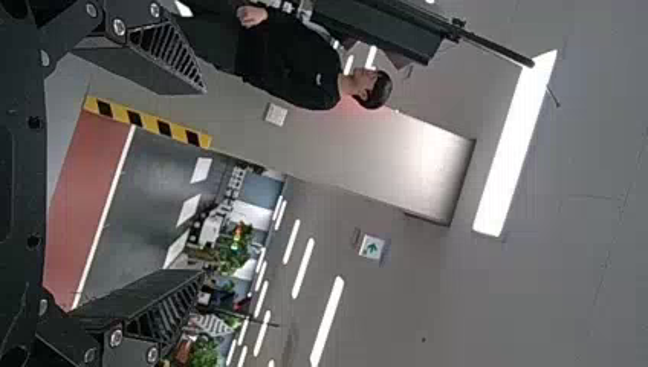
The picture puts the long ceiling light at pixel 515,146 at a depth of 2.1 metres.
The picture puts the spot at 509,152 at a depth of 2.2 metres.
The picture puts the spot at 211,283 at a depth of 9.4 metres.
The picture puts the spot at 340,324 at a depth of 4.1 metres.
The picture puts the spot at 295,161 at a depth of 2.3 metres.
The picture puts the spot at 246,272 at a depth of 10.4 metres.
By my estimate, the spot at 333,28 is 1.8 metres from the camera.
